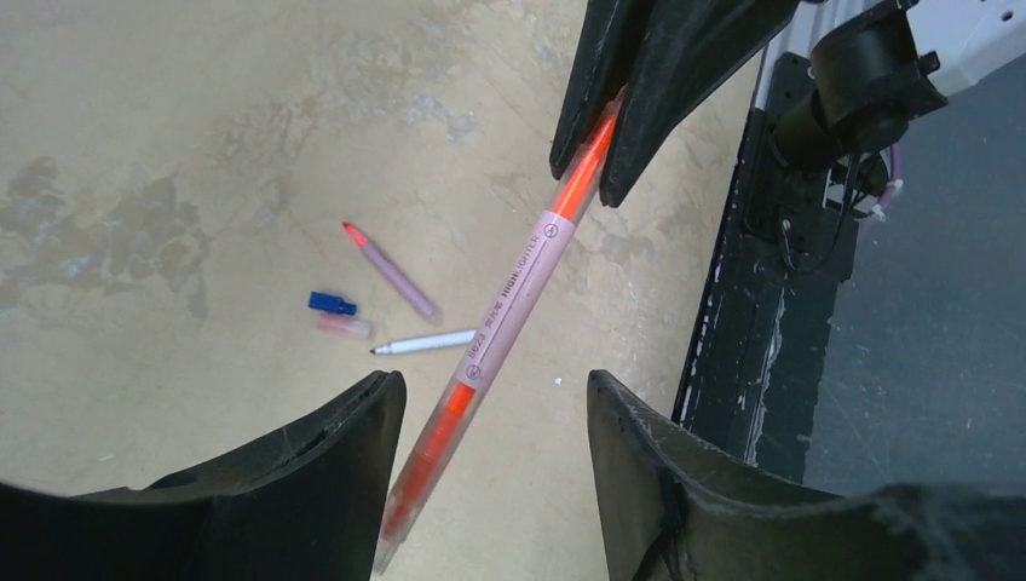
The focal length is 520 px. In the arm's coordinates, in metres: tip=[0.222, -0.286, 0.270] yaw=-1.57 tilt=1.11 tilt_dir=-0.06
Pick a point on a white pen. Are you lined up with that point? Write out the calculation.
White pen: pixel (424, 344)
Going straight down, the gripper lands at: (494, 380)
Error right in the picture ≈ -0.030 m
Error up in the picture ≈ 0.052 m
Picture right, in the arm's axes = (cos(yaw), sin(yaw)) = (cos(-1.57), sin(-1.57)) = (0.001, -1.000)
Picture up, in the arm's axes = (-sin(yaw), cos(yaw)) = (1.000, 0.001)
Move = error right × picture right + error up × picture up = -0.030 × (0.001, -1.000) + 0.052 × (1.000, 0.001) = (0.052, 0.030) m
Goal = tip + move = (0.222, -0.286) + (0.052, 0.030) = (0.274, -0.256) m
Distance to move = √(0.052² + 0.030²) = 0.060 m
Lined up (within 0.02 m)? 0.060 ≥ 0.02, so no
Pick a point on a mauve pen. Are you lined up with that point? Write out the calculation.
Mauve pen: pixel (392, 274)
Going straight down, the gripper lands at: (494, 380)
Error right in the picture ≈ -0.057 m
Error up in the picture ≈ 0.106 m
Picture right, in the arm's axes = (cos(yaw), sin(yaw)) = (cos(-1.57), sin(-1.57)) = (0.001, -1.000)
Picture up, in the arm's axes = (-sin(yaw), cos(yaw)) = (1.000, 0.001)
Move = error right × picture right + error up × picture up = -0.057 × (0.001, -1.000) + 0.106 × (1.000, 0.001) = (0.106, 0.057) m
Goal = tip + move = (0.222, -0.286) + (0.106, 0.057) = (0.328, -0.229) m
Distance to move = √(0.106² + 0.057²) = 0.120 m
Lined up (within 0.02 m)? 0.120 ≥ 0.02, so no
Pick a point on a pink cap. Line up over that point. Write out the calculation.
Pink cap: pixel (344, 324)
Going straight down, the gripper lands at: (494, 380)
Error right in the picture ≈ -0.090 m
Error up in the picture ≈ 0.065 m
Picture right, in the arm's axes = (cos(yaw), sin(yaw)) = (cos(-1.57), sin(-1.57)) = (0.001, -1.000)
Picture up, in the arm's axes = (-sin(yaw), cos(yaw)) = (1.000, 0.001)
Move = error right × picture right + error up × picture up = -0.090 × (0.001, -1.000) + 0.065 × (1.000, 0.001) = (0.065, 0.090) m
Goal = tip + move = (0.222, -0.286) + (0.065, 0.090) = (0.287, -0.196) m
Distance to move = √(0.065² + 0.090²) = 0.111 m
Already lined up (within 0.02 m)? 0.111 ≥ 0.02, so no
